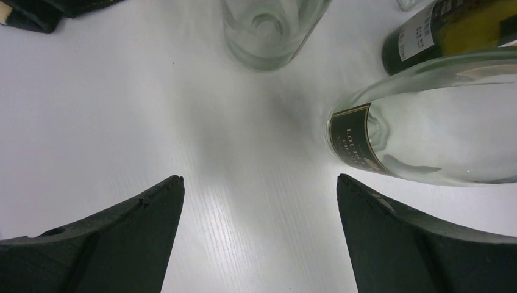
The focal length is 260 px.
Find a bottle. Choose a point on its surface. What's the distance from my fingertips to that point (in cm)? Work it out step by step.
Where the fingertips would meet: pixel (259, 180), depth ≈ 14.9 cm
Bottle: pixel (424, 128), depth ≈ 14.9 cm
Forward = object depth - fingertip depth = 14.9 - 14.9 = 0.0 cm
Right of the fingertips ≈ 9.4 cm
Down from the fingertips ≈ -2.9 cm
Distance = √(forward² + right² + down²) = √(0.0² + 9.4² + (-2.9)²) = 9.8 cm
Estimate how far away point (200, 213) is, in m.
0.281
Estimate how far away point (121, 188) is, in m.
0.274
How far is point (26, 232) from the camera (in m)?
0.267
